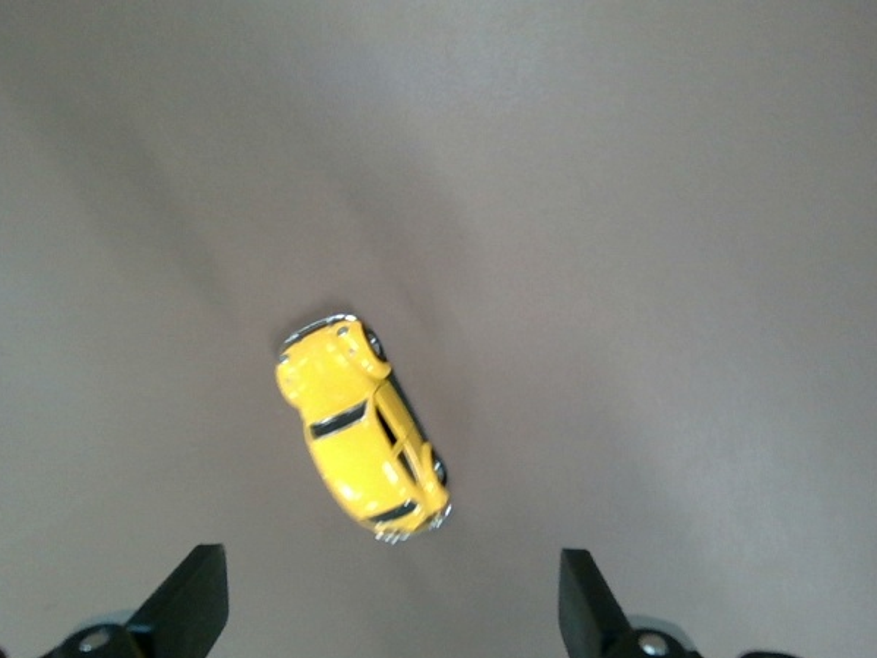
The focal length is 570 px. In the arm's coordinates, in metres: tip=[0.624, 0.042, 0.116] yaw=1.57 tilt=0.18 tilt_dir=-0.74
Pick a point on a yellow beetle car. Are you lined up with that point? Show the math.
Yellow beetle car: pixel (381, 469)
Going straight down, the gripper lands at: (439, 422)
Error right in the picture ≈ -0.021 m
Error up in the picture ≈ -0.009 m
Picture right, in the arm's axes = (cos(yaw), sin(yaw)) = (cos(1.57), sin(1.57)) = (0.001, 1.000)
Picture up, in the arm's axes = (-sin(yaw), cos(yaw)) = (-1.000, 0.001)
Move = error right * picture right + error up * picture up = -0.021 * (0.001, 1.000) + (-0.009) * (-1.000, 0.001) = (0.009, -0.021) m
Goal = tip + move = (0.624, 0.042) + (0.009, -0.021) = (0.633, 0.021) m
Distance to move = sqrt(0.009^2 + (-0.021)^2) = 0.023 m
Lined up (within 0.02 m)? 0.023 >= 0.02, so no
